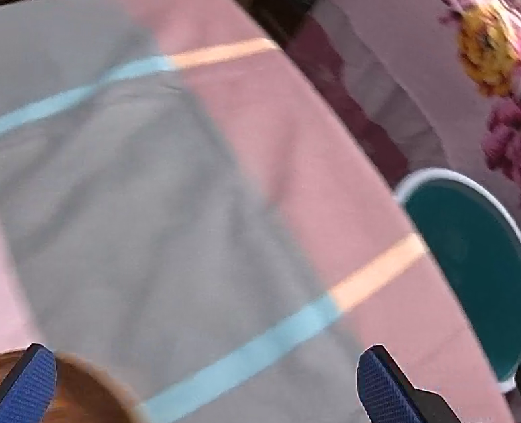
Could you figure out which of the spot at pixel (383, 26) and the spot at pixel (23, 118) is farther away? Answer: spot at pixel (383, 26)
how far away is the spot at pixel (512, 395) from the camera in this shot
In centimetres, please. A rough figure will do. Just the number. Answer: 46
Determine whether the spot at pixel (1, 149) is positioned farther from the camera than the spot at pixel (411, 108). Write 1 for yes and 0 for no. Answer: 0
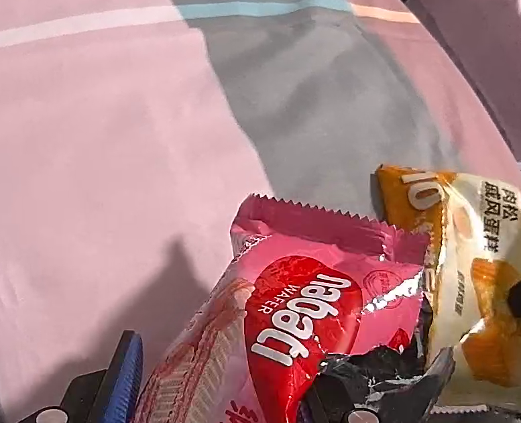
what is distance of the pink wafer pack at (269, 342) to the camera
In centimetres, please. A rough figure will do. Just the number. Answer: 9
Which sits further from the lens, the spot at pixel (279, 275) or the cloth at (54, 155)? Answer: cloth at (54, 155)
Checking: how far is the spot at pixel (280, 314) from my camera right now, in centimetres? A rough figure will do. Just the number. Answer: 10
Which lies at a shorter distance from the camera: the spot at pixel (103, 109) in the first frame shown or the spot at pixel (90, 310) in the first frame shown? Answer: spot at pixel (90, 310) in the first frame shown
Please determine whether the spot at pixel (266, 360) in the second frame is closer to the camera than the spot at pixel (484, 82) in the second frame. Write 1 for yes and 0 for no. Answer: 1
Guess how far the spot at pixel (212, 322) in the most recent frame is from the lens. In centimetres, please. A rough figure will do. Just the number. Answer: 10
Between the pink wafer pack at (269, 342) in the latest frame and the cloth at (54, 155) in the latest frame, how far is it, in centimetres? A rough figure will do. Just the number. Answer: 12
